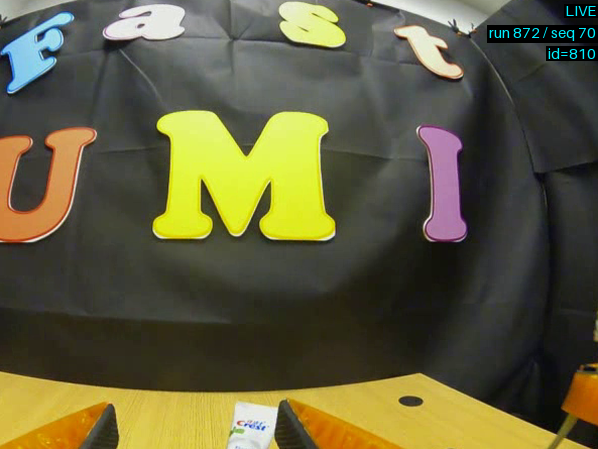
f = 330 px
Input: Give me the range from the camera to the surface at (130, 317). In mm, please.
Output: Looks like 468 mm.
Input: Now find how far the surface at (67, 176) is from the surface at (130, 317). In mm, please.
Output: The distance is about 337 mm.
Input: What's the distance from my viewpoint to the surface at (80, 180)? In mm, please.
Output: It's 503 mm away.
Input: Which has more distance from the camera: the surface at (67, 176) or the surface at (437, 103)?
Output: It would be the surface at (437, 103).
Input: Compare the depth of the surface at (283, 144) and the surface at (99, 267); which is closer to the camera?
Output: The surface at (99, 267), I think.
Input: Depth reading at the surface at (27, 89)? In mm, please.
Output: It's roughly 491 mm from the lens.
